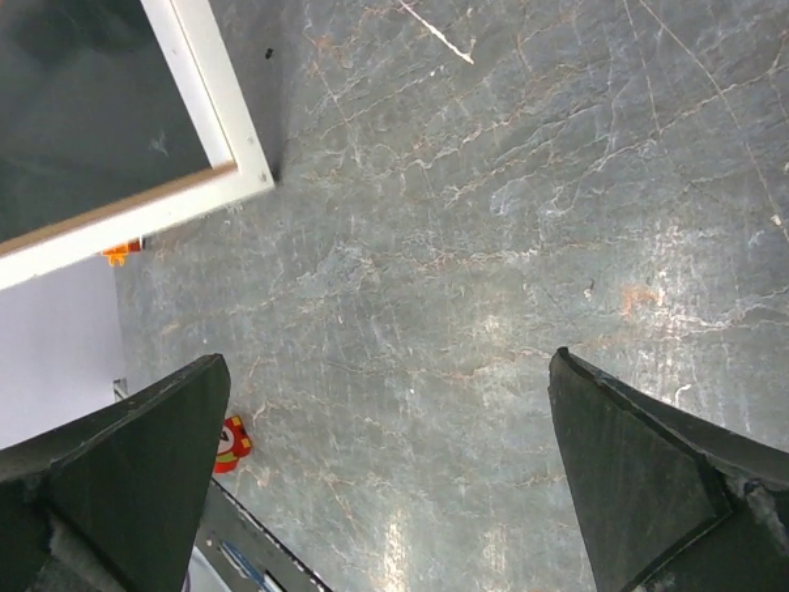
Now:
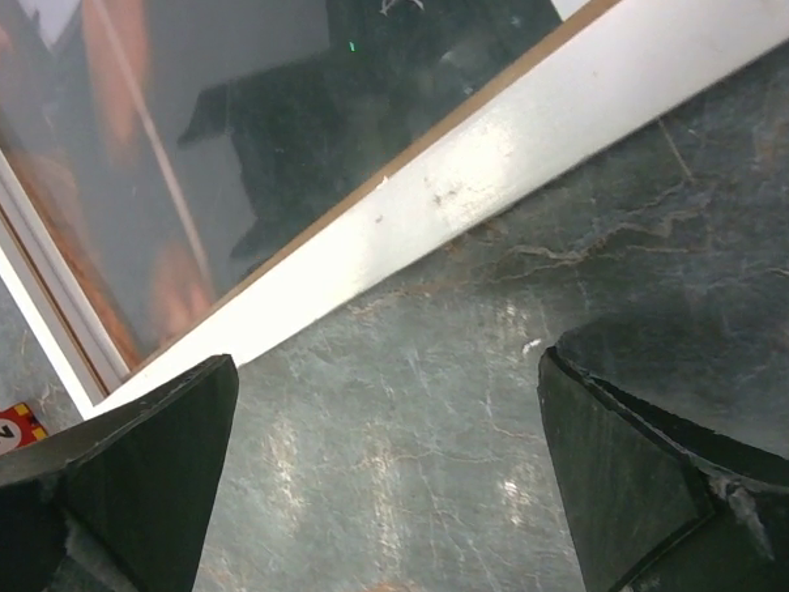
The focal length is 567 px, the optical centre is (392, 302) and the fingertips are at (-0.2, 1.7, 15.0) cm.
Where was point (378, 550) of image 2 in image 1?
[532, 561]
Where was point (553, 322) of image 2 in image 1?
[701, 372]
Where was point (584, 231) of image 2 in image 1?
[729, 308]
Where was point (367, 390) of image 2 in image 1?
[544, 419]
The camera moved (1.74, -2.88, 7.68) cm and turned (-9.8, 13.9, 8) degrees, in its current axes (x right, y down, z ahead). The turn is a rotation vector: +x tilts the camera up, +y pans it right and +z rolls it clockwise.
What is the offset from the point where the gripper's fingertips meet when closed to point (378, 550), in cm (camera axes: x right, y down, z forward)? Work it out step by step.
Same point in image 1: (532, 561)
Lens distortion: small
With the camera's turn undone = (532, 561) rotated by (9.8, -13.9, -8) degrees = (413, 434)
Shift in y = 434 - 550 = -116 px
Pixels from centre = 434 - 302 = 132 px
Depth = (focal length * move down - pixels from centre * move ahead) / shift = (567 * (-2.88) - 132 * 7.68) / (-116) = (-1632.96 - 1013.76) / (-116) = -2646.72 / (-116) = 22.8 cm
Right of the camera = (x - centre x) * depth / focal length = (378 - 392) * 22.8 / 567 = -0.6 cm
Down from the camera = (y - centre y) * depth / focal length = (550 - 302) * 22.8 / 567 = 10.0 cm
From the fingertips = (right, down, depth) - fingertips = (-0.6, 10.0, 22.8) - (-0.2, 1.7, 15.0) = (-0.4, 8.3, 7.8) cm
Would closing now pinch that exact spot? no
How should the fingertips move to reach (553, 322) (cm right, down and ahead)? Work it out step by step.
Same point in image 1: (701, 372)
Lens distortion: small
With the camera's turn undone = (701, 372) rotated by (9.8, -13.9, -8) degrees = (540, 242)
Shift in y = 242 - 322 = -80 px
Pixels from centre = 242 - 302 = -60 px
Depth = (focal length * move down - pixels from centre * move ahead) / shift = (567 * (-2.88) - (-60) * 7.68) / (-80) = (-1632.96 - (-460.8)) / (-80) = -1172.16 / (-80) = 14.7 cm
Right of the camera = (x - centre x) * depth / focal length = (553 - 392) * 14.7 / 567 = 4.2 cm
Down from the camera = (y - centre y) * depth / focal length = (322 - 302) * 14.7 / 567 = 0.5 cm
From the fingertips = (right, down, depth) - fingertips = (4.2, 0.5, 14.7) - (-0.2, 1.7, 15.0) = (4.4, -1.2, -0.3) cm
Would closing now pinch that exact spot? maybe
